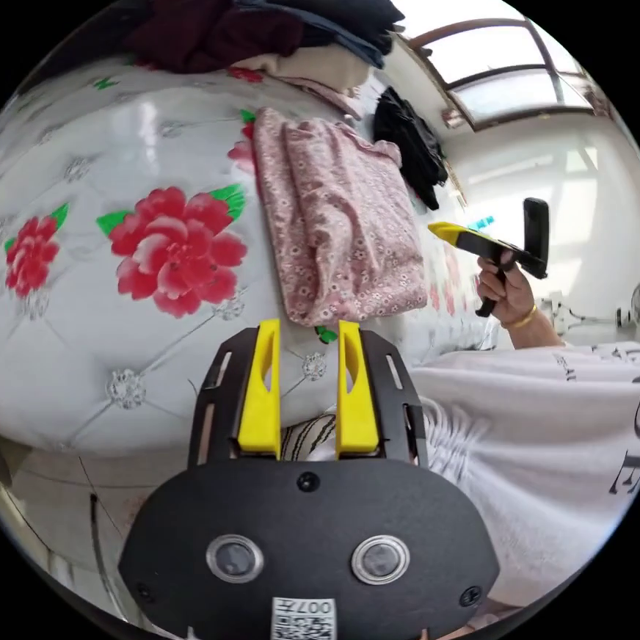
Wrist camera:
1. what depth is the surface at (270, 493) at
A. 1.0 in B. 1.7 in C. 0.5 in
B
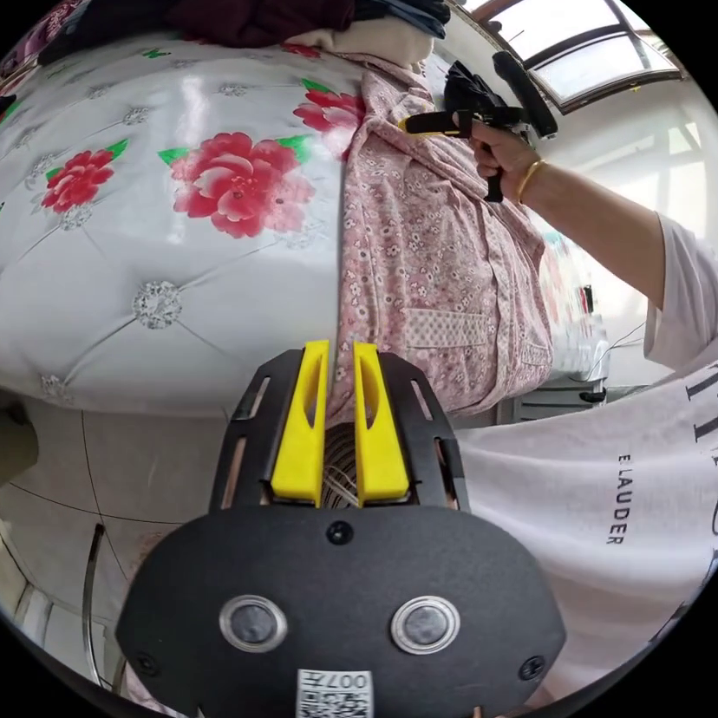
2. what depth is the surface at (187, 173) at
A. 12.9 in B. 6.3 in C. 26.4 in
B
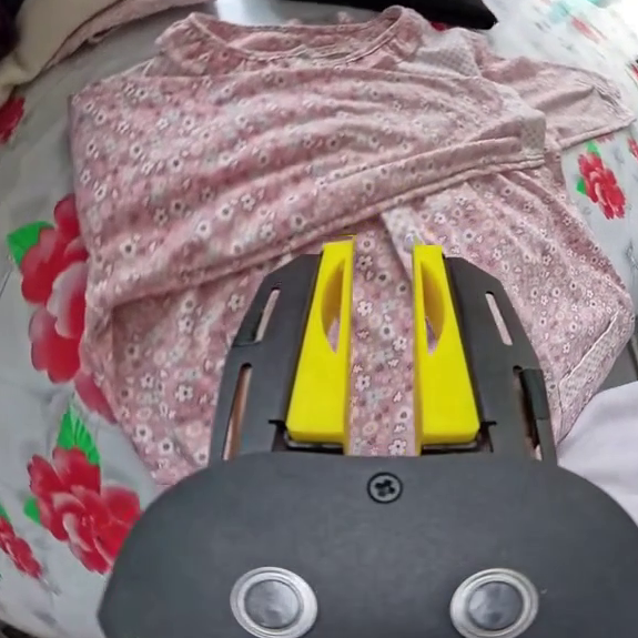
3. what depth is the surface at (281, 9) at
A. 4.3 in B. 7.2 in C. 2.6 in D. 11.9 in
D
